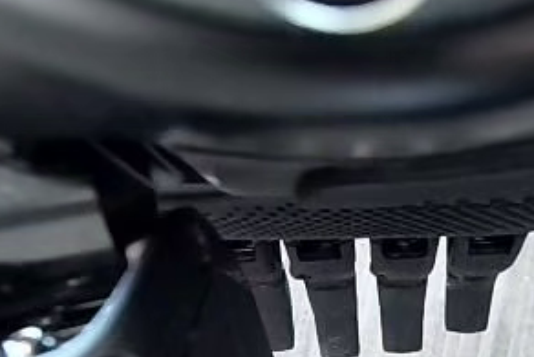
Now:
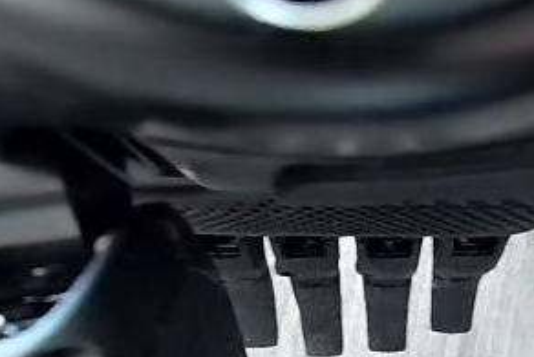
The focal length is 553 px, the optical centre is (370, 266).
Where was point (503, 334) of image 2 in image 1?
out of view
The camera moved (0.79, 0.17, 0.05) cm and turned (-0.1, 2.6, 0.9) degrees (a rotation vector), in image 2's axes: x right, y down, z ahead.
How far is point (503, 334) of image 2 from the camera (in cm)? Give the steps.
Same point in image 1: out of view, so can't triangulate
Depth ≈ 65.5 cm
